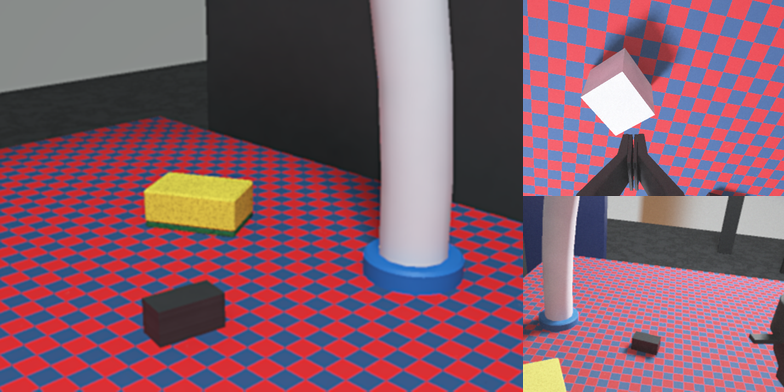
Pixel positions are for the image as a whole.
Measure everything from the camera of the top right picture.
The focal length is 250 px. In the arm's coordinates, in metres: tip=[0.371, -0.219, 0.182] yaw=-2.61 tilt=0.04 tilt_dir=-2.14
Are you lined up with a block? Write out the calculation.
Block: pixel (619, 92)
Going straight down, the gripper lands at: (635, 59)
Gap right in the image ~ -0.014 m
Gap up in the image ~ -0.008 m
Image right, in the arm's axes = (cos(yaw), sin(yaw)) = (cos(-2.61), sin(-2.61)) = (-0.862, -0.507)
Image up, in the arm's axes = (-sin(yaw), cos(yaw)) = (0.507, -0.862)
Move = gap right * image right + gap up * image up = -0.014 * (-0.862, -0.507) + (-0.008) * (0.507, -0.862) = (0.008, 0.014) m
Goal = tip + move = (0.371, -0.219) + (0.008, 0.014) = (0.379, -0.205) m
Length of the move = sqrt(0.008**2 + 0.014**2) = 0.016 m
Lined up (within 0.02 m)? 0.016 < 0.02, so yes
